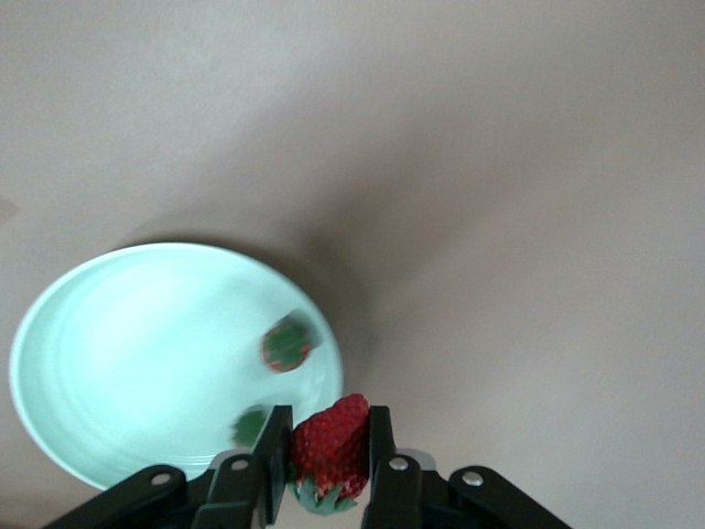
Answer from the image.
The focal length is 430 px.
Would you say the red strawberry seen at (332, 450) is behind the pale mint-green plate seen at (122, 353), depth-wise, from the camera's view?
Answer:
no
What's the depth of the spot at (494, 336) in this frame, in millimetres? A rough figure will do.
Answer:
327 mm
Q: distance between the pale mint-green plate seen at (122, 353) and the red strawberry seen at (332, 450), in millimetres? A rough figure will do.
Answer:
206 mm
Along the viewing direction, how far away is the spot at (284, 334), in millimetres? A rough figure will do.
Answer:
277 mm
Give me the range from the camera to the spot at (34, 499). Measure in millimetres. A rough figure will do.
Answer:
315 mm
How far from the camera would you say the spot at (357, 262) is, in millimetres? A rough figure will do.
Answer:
289 mm
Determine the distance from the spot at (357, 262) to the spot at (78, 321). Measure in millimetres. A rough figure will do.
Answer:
179 mm
